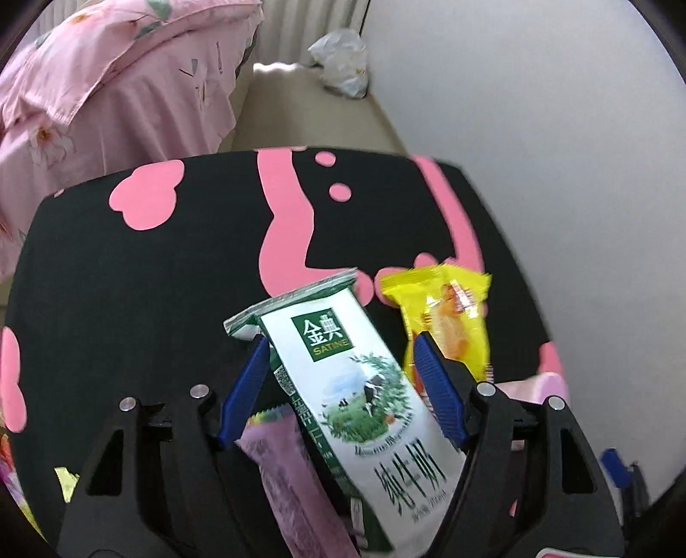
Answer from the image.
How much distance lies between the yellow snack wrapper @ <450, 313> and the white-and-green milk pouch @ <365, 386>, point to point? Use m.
0.077 metres.
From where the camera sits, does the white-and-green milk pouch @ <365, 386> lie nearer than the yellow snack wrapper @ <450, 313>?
Yes.
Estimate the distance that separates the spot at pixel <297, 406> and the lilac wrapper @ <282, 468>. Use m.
0.040 metres.
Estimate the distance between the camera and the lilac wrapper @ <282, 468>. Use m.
0.105 metres.
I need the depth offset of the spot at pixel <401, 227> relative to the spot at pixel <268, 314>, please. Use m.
0.093 metres.
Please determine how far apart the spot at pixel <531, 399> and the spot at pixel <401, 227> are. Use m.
0.168 metres.
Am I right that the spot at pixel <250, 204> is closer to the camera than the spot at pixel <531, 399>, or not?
No.
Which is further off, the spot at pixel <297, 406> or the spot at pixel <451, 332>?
The spot at pixel <451, 332>.
